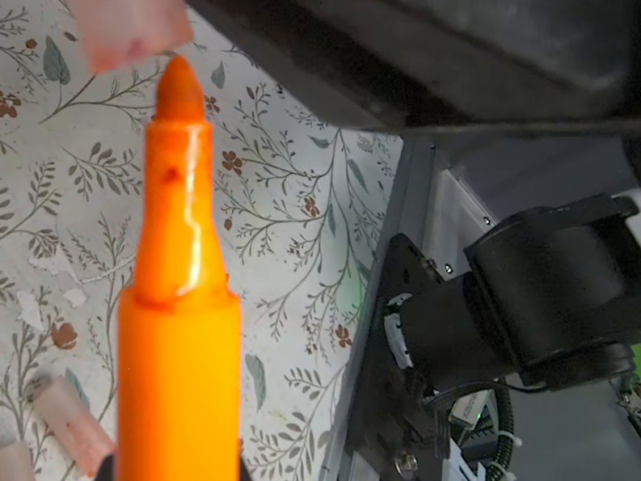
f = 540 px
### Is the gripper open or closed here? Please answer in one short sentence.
I can't tell for sure, because the gripper's jaws aren't clearly visible.

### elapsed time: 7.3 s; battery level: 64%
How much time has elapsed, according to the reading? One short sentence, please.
The elapsed time is 7.3 seconds.

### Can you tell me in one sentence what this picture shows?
A bright orange marker with its tip exposed is held up close to the camera above a white surface with a leafy floral pattern, with black and grey robot hardware on the right.

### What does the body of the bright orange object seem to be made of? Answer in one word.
Plastic

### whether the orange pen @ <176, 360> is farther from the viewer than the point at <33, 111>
no

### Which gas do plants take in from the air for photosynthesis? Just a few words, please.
Carbon dioxide

